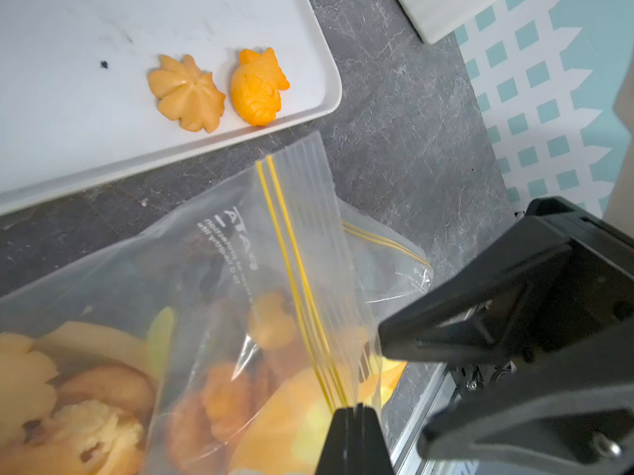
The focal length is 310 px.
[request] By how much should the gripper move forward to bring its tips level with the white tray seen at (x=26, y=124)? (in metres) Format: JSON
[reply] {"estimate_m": 0.087}
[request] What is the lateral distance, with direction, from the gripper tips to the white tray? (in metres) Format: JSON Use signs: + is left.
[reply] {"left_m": 0.147}
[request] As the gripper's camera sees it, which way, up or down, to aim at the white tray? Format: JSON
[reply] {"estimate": "up"}
